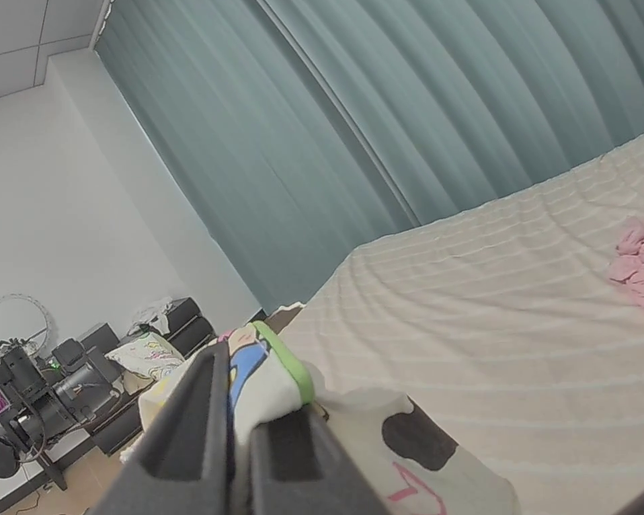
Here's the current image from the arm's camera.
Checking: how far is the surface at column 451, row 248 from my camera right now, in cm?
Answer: About 127.8 cm from the camera.
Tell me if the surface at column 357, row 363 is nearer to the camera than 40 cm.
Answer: No.
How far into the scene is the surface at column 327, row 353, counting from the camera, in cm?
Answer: Depth: 115.9 cm.
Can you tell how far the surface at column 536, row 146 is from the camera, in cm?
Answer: It's 136.3 cm away.
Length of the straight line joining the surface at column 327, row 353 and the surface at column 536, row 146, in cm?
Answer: approx 117.2 cm
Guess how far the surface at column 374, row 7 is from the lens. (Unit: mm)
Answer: About 1292 mm from the camera.
